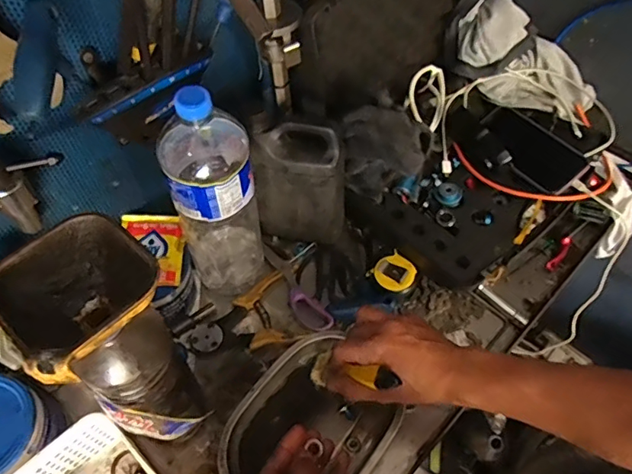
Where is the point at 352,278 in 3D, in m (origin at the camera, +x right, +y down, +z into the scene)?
(0.050, 0.056, 0.672)

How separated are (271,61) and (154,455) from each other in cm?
46.1

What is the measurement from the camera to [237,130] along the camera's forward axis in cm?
49.3

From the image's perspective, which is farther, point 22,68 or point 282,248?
point 282,248

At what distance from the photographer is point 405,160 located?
2.047ft

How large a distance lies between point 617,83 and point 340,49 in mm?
486

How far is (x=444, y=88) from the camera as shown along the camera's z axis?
0.75 m

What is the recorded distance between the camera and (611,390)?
416mm

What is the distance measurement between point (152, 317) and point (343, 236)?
34.9cm

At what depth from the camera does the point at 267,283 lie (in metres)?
0.67

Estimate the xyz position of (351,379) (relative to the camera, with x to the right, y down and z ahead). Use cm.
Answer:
(3.7, 14.7, 51.2)

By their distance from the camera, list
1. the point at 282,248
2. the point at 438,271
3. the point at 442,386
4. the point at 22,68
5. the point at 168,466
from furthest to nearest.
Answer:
the point at 282,248 > the point at 438,271 > the point at 168,466 > the point at 442,386 > the point at 22,68

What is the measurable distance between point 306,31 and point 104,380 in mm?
403

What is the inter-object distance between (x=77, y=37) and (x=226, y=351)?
38.3cm

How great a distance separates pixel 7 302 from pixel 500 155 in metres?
0.57

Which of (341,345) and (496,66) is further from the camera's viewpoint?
(496,66)

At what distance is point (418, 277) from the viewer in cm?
65.6

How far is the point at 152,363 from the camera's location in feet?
1.27

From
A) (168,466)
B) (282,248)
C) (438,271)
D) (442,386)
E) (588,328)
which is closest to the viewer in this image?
(442,386)

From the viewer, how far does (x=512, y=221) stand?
25.21 inches

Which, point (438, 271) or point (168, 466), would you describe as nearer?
point (168, 466)

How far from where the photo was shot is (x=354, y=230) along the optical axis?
0.70m

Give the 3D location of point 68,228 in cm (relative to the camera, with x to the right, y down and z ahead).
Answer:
(-17.3, -0.6, 34.4)
